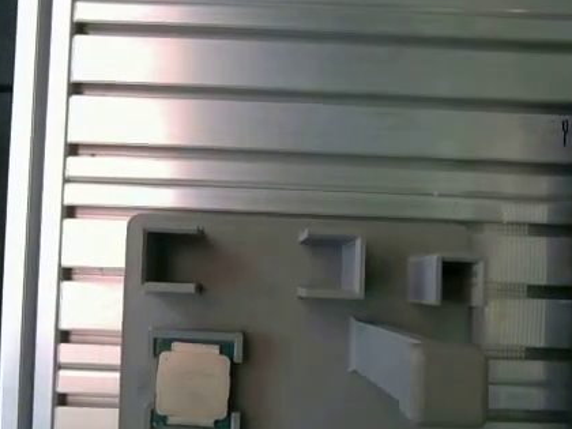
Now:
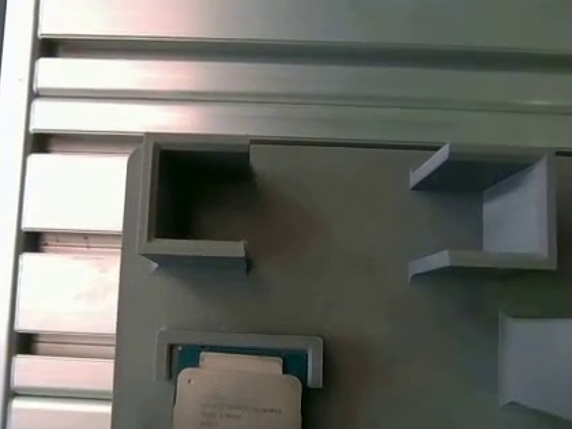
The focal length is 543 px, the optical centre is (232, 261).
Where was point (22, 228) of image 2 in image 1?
[61, 266]
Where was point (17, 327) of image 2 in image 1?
[59, 327]
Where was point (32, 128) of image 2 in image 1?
[65, 202]
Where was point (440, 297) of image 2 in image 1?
[315, 308]
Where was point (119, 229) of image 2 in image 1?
[122, 266]
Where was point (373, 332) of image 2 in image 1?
[275, 329]
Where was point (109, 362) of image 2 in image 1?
[117, 347]
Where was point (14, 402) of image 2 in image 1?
[59, 372]
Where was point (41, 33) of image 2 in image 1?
[69, 140]
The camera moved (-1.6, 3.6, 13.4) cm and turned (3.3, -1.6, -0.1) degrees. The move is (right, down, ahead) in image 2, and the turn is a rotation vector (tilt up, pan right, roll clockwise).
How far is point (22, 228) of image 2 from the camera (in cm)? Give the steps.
Match in image 1: (61, 266)
Lens distortion: small
Without the rotation = (61, 266) rotated by (-3.3, 1.6, 0.1) degrees = (77, 297)
Disparity in y = 297 − 228 = 69 px
Pixels from centre = 297 − 261 = 36 px
Depth = (focal length × move down − pixels from centre × move ahead) ÷ disparity = (543 × 3.6 − 36 × 13.4) ÷ 69 = (1954.8 − 482.4) ÷ 69 = 1472.4 ÷ 69 = 21.3 cm
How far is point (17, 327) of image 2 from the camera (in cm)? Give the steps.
Match in image 1: (59, 327)
Lens distortion: small
Without the rotation = (59, 327) rotated by (-3.3, 1.6, 0.1) degrees = (74, 358)
Disparity in x = 74 − 17 = 57 px
Pixels from centre = 74 − 232 = -158 px
Depth = (focal length × move right − pixels from centre × move ahead) ÷ disparity = (543 × (-1.6) − (-158) × 13.4) ÷ 57 = (-868.8 − (-2117.2)) ÷ 57 = 1248.4 ÷ 57 = 21.9 cm
